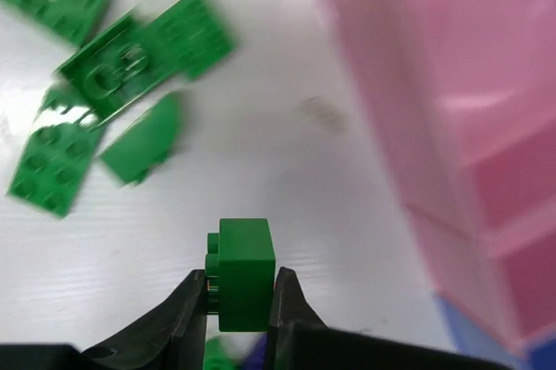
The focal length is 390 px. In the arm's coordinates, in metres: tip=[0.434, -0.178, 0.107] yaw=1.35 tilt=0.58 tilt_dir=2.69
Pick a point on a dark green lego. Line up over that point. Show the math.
Dark green lego: at (240, 258)
Going straight down, the gripper lands at: (204, 217)
Error right in the image ≈ 0.005 m
Error up in the image ≈ 0.015 m, after correcting for the viewing angle (in raw pixels, the point is below the landing spot)
Image right, in the arm's axes = (cos(yaw), sin(yaw)) = (cos(1.35), sin(1.35)) = (0.219, 0.976)
Image up, in the arm's axes = (-sin(yaw), cos(yaw)) = (-0.976, 0.219)
Move = error right × image right + error up × image up = 0.005 × (0.219, 0.976) + 0.015 × (-0.976, 0.219) = (-0.014, 0.008) m
Target = tip + move = (0.434, -0.178) + (-0.014, 0.008) = (0.420, -0.170) m
Length of the move = √((-0.014)² + 0.008²) = 0.016 m
Lined up before the move (within 0.02 m)? 0.016 < 0.02, so yes
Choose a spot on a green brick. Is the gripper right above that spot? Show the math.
Green brick: at (127, 60)
Going straight down, the gripper lands at: (204, 217)
Error right in the image ≈ -0.036 m
Error up in the image ≈ 0.084 m
Image right, in the arm's axes = (cos(yaw), sin(yaw)) = (cos(1.35), sin(1.35)) = (0.219, 0.976)
Image up, in the arm's axes = (-sin(yaw), cos(yaw)) = (-0.976, 0.219)
Move = error right × image right + error up × image up = -0.036 × (0.219, 0.976) + 0.084 × (-0.976, 0.219) = (-0.090, -0.017) m
Target = tip + move = (0.434, -0.178) + (-0.090, -0.017) = (0.344, -0.195) m
Length of the move = √((-0.090)² + (-0.017)²) = 0.092 m
Lined up (within 0.02 m)? 0.092 ≥ 0.02, so no
